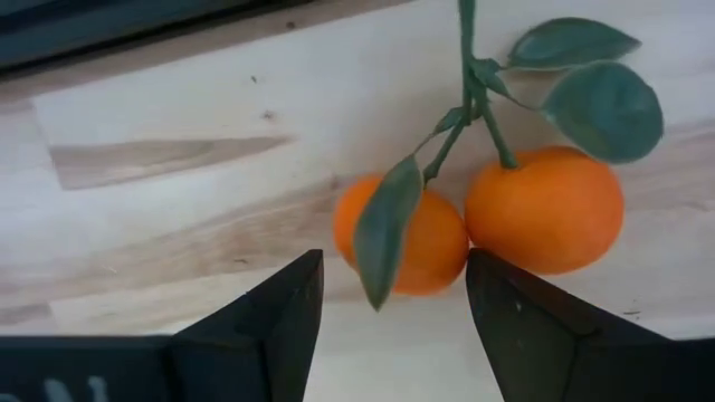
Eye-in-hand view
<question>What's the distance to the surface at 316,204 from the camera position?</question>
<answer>14.3 cm</answer>
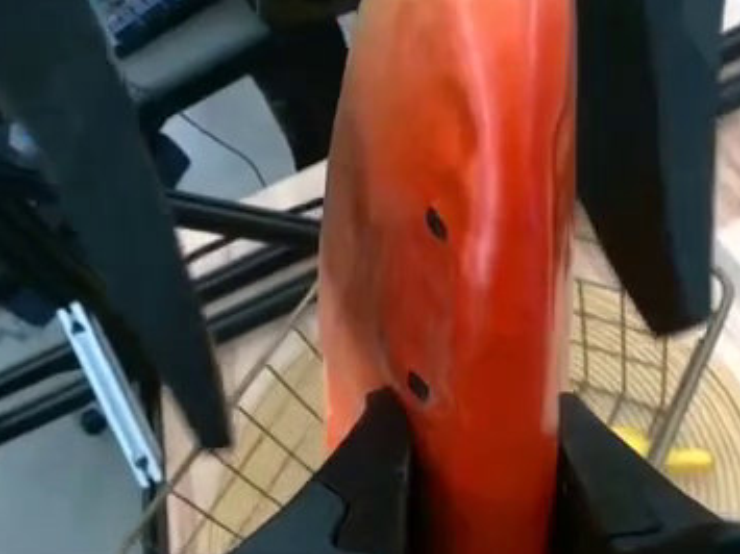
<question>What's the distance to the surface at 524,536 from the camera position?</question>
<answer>7.6 cm</answer>
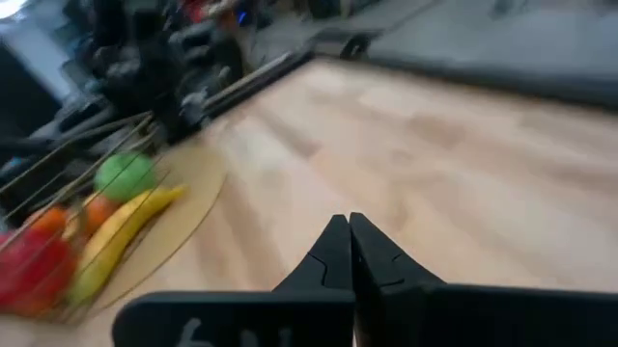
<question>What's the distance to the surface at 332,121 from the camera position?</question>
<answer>48.5 cm</answer>
